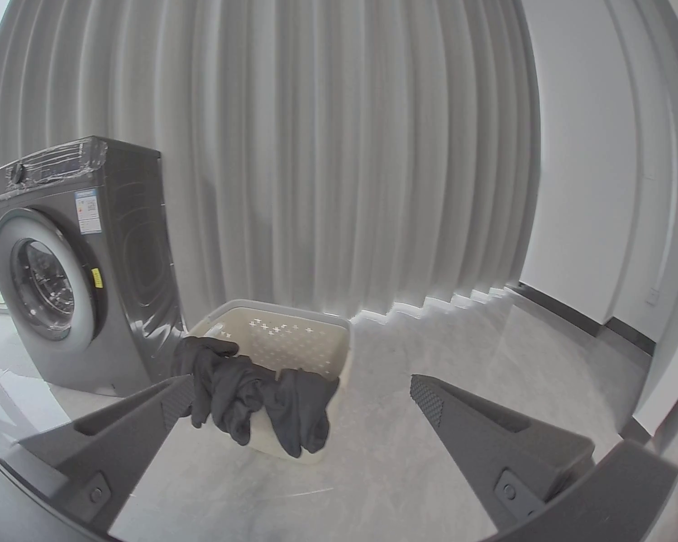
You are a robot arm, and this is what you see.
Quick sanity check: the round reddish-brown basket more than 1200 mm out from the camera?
I don't see any round reddish-brown basket in this image.
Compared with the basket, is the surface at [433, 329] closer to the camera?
No
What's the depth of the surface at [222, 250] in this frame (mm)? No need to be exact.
The estimated depth of the surface at [222, 250] from the camera is 879 mm.
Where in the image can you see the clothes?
[253, 392]
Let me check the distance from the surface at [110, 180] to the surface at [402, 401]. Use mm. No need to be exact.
Between the surface at [110, 180] and the surface at [402, 401], the distance is 1121 mm.
